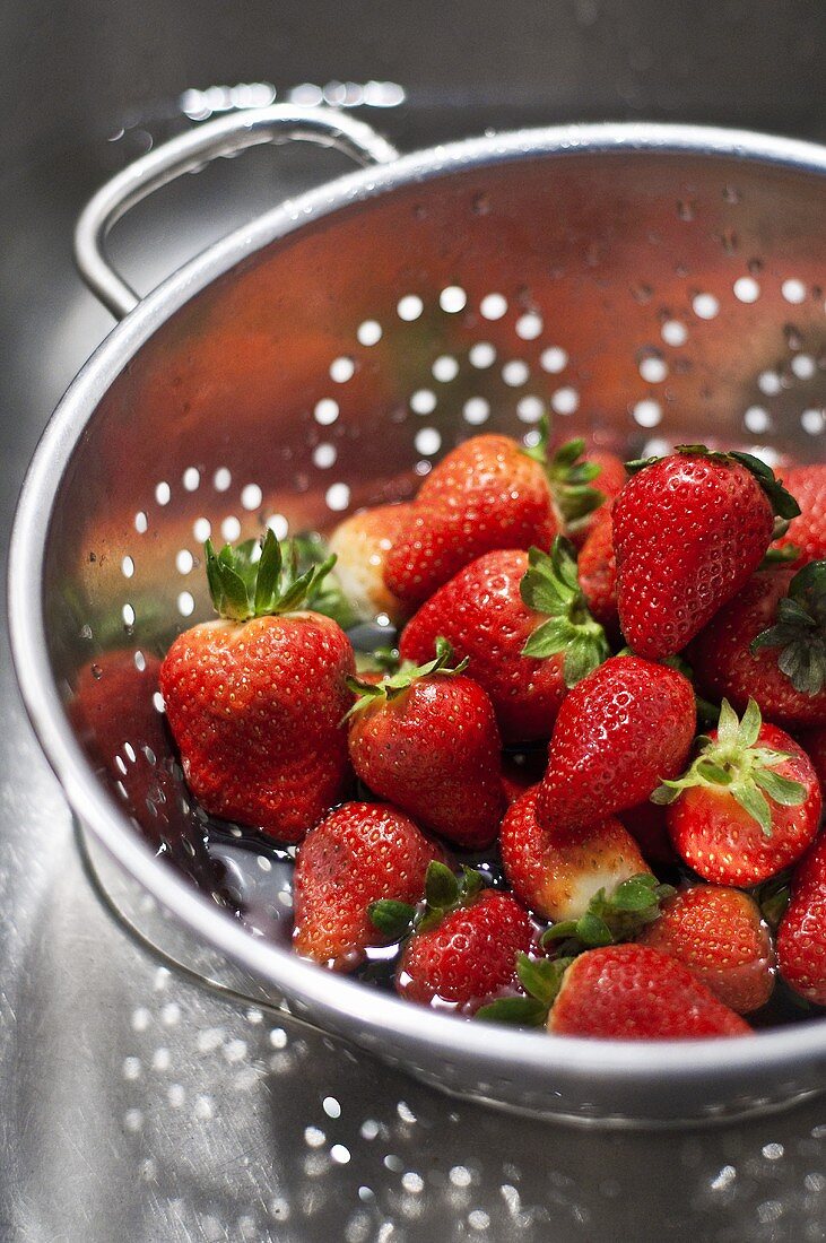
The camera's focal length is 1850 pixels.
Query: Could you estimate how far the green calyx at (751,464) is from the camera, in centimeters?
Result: 32.1
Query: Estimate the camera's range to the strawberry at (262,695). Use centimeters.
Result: 32.7
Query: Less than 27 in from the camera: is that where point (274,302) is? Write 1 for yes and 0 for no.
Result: 1
